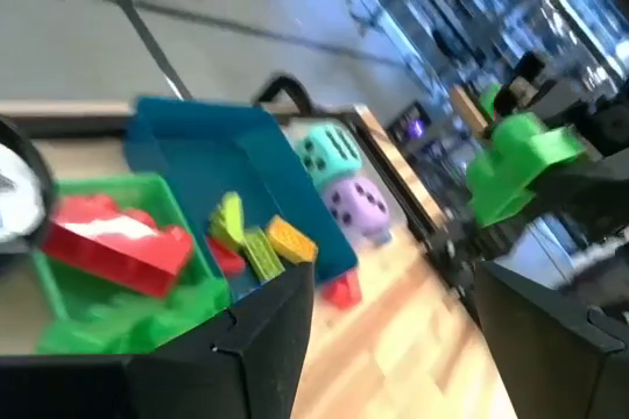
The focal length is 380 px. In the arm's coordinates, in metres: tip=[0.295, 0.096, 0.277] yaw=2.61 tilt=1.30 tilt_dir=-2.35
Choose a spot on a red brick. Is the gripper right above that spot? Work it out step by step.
Red brick: pixel (113, 238)
Where the gripper would land: below the picture
Error right in the picture ~ -0.074 m
Error up in the picture ~ 0.127 m
Picture right, in the arm's axes = (cos(yaw), sin(yaw)) = (cos(2.61), sin(2.61)) = (-0.862, 0.507)
Picture up, in the arm's axes = (-sin(yaw), cos(yaw)) = (-0.507, -0.862)
Move = error right * picture right + error up * picture up = -0.074 * (-0.862, 0.507) + 0.127 * (-0.507, -0.862) = (-0.001, -0.147) m
Target = tip + move = (0.295, 0.096) + (-0.001, -0.147) = (0.294, -0.051) m
Length of the move = sqrt((-0.001)**2 + (-0.147)**2) = 0.147 m
Lined up (within 0.02 m)? 0.147 >= 0.02, so no
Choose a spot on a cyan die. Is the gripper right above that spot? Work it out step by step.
Cyan die: pixel (329, 151)
Where the gripper would land: below the picture
Error right in the picture ~ 0.086 m
Error up in the picture ~ 0.393 m
Picture right, in the arm's axes = (cos(yaw), sin(yaw)) = (cos(2.61), sin(2.61)) = (-0.862, 0.507)
Picture up, in the arm's axes = (-sin(yaw), cos(yaw)) = (-0.507, -0.862)
Move = error right * picture right + error up * picture up = 0.086 * (-0.862, 0.507) + 0.393 * (-0.507, -0.862) = (-0.273, -0.295) m
Target = tip + move = (0.295, 0.096) + (-0.273, -0.295) = (0.022, -0.199) m
Length of the move = sqrt((-0.273)**2 + (-0.295)**2) = 0.402 m
Lined up (within 0.02 m)? 0.402 >= 0.02, so no
